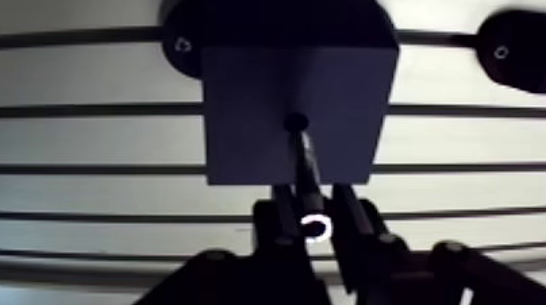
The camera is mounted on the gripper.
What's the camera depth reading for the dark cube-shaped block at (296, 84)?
~19.8 cm
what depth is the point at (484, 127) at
~31.5 cm
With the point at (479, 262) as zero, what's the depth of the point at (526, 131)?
~19.2 cm
